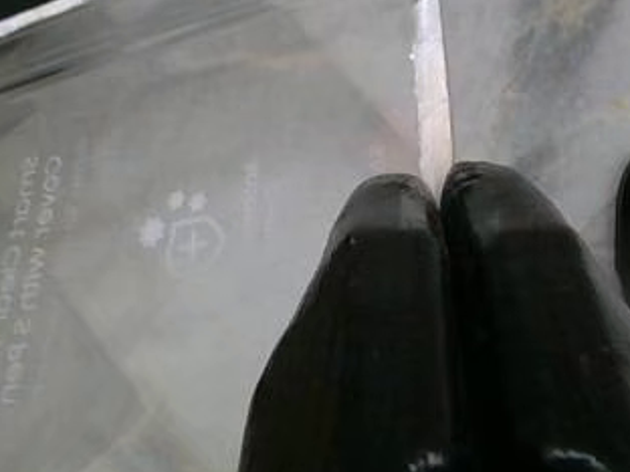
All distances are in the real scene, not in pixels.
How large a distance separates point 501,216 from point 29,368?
0.097 metres

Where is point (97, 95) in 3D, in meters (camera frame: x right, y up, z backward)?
(-0.040, 0.026, -0.154)

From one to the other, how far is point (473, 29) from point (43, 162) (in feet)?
1.710

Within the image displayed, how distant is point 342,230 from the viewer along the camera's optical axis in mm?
76

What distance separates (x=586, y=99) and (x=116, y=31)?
51.8 centimetres

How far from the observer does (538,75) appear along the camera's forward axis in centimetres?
61.2

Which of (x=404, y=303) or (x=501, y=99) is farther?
(x=501, y=99)

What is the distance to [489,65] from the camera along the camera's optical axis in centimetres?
62.2

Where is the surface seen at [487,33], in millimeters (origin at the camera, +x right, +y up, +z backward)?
(135, 159, -620)

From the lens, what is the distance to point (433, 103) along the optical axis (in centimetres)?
10.7

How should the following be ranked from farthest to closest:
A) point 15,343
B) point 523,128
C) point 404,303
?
1. point 523,128
2. point 15,343
3. point 404,303

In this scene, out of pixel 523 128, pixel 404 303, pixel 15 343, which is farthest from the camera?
pixel 523 128

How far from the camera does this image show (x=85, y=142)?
0.503ft

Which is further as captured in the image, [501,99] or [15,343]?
[501,99]

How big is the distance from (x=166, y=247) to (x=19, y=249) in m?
0.029

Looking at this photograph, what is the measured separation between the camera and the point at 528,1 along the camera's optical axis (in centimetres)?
60.8

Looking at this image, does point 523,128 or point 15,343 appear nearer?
point 15,343

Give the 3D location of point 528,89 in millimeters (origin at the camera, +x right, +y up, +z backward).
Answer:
(164, 113, -615)

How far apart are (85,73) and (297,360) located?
10.6cm

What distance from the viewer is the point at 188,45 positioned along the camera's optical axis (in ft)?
0.491

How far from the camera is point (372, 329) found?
0.064 m

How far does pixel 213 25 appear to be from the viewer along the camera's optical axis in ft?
0.485
